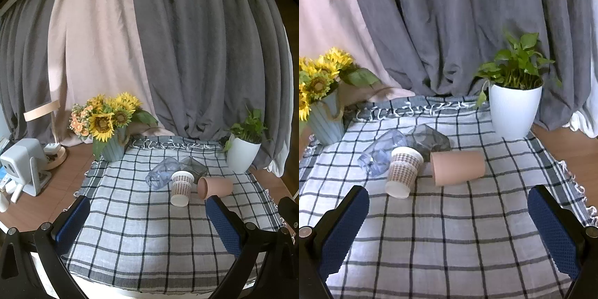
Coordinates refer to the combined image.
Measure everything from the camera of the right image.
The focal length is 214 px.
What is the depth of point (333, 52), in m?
0.52
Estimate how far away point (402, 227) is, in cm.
36.2
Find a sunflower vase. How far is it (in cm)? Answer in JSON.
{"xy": [327, 119], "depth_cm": 54.1}
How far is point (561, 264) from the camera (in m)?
0.07
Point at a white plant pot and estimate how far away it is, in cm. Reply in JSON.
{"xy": [514, 110], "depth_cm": 49.6}
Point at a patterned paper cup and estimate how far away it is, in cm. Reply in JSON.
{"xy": [403, 173], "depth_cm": 41.0}
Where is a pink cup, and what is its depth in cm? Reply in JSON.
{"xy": [457, 168], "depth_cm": 41.6}
